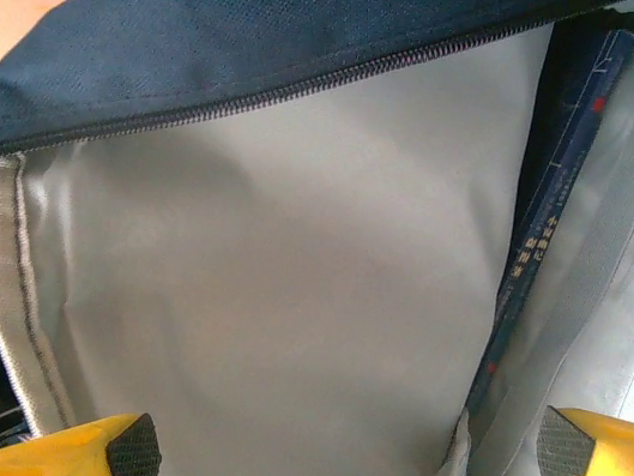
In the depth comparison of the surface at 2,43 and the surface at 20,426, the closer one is the surface at 20,426.
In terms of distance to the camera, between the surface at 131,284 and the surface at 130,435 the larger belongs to the surface at 131,284.
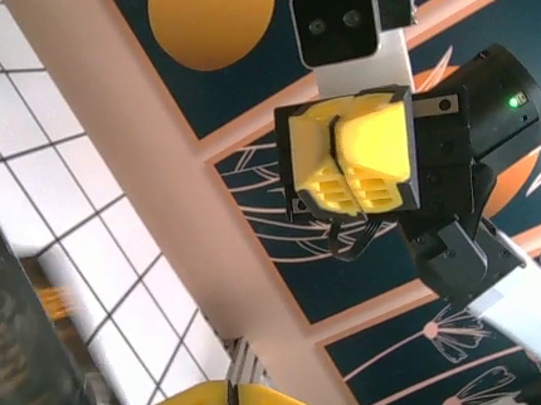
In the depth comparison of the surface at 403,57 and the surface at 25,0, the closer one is the surface at 403,57.
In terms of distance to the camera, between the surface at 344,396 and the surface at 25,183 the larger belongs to the surface at 344,396.
